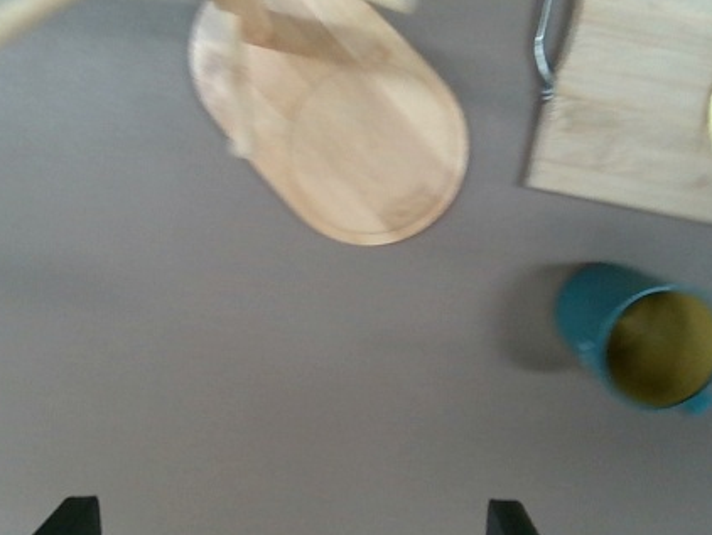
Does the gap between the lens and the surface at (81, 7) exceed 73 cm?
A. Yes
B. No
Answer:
B.
